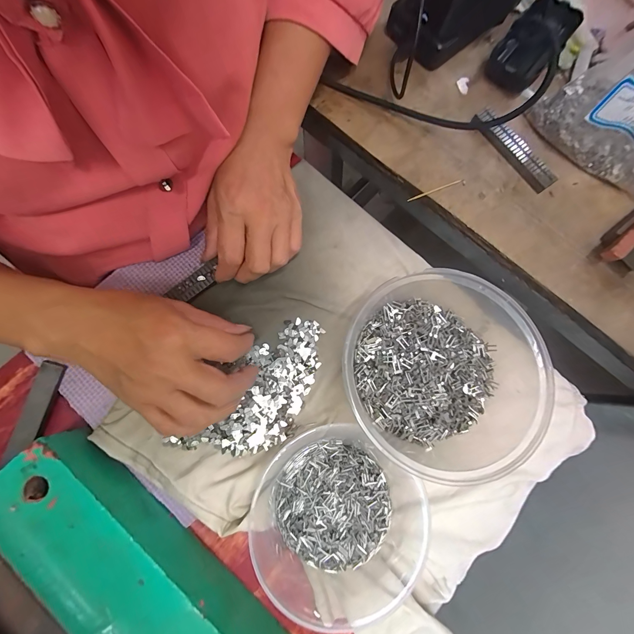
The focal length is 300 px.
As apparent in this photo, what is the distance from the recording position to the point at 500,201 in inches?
11.08

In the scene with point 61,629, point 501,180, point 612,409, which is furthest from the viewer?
point 612,409

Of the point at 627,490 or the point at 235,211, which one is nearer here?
the point at 235,211

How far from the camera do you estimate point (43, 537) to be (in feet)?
0.601

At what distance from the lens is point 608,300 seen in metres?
0.267

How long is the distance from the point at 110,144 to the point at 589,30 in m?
0.465

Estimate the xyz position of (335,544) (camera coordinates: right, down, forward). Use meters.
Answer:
(0.014, 0.169, 0.222)

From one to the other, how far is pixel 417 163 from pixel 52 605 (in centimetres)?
41.4

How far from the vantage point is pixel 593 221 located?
28.4 cm

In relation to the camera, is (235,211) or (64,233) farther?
(64,233)

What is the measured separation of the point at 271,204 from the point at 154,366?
0.141 meters

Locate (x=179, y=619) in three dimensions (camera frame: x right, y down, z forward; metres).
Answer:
(-0.083, 0.182, 0.181)

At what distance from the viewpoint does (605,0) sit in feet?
0.947

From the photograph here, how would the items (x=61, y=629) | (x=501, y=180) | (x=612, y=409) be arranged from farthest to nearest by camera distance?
1. (x=612, y=409)
2. (x=501, y=180)
3. (x=61, y=629)

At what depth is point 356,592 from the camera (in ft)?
0.722

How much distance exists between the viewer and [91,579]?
18.0 centimetres

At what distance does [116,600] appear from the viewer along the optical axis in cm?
17.9

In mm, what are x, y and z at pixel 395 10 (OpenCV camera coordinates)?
(79, -309, 303)

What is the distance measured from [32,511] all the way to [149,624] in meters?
0.100

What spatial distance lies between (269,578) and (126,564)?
10.8cm

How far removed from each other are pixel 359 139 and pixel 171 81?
177 mm

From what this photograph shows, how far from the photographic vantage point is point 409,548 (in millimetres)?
242
